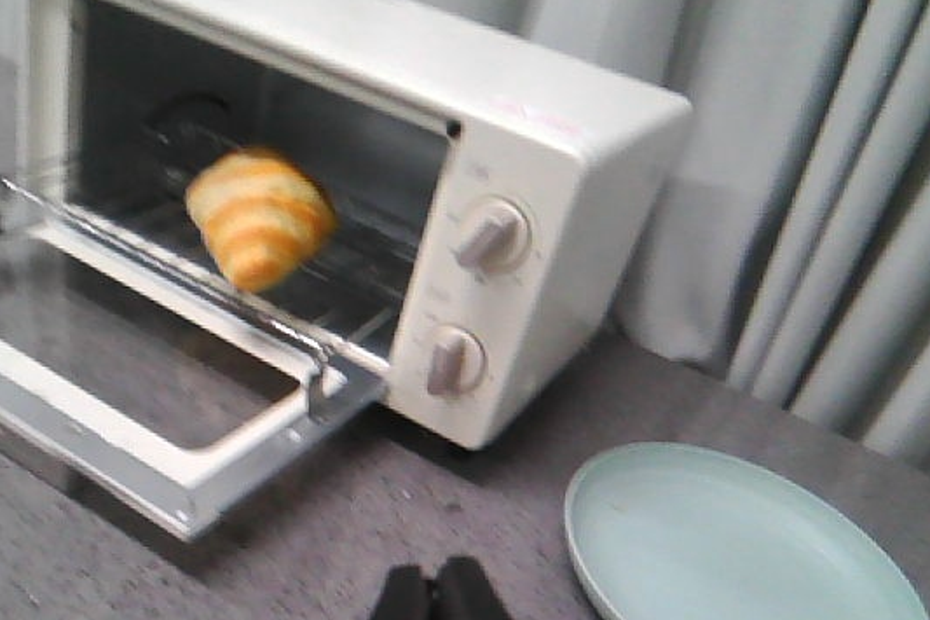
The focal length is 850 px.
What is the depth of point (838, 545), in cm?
50.8
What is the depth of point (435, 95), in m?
0.40
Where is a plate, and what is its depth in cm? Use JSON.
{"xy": [733, 578], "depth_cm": 47.7}
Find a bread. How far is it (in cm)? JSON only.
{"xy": [264, 219], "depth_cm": 47.0}
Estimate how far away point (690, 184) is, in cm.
65.9
